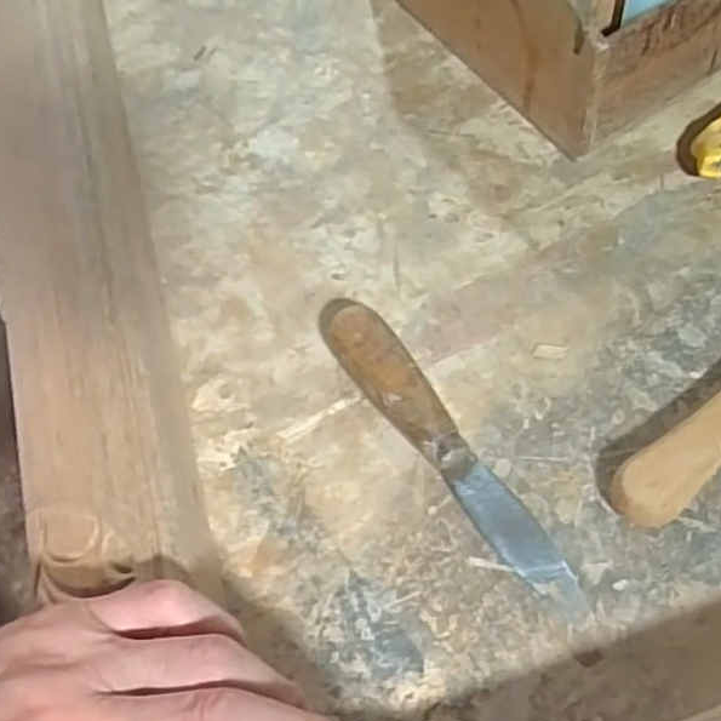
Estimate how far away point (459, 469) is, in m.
0.294
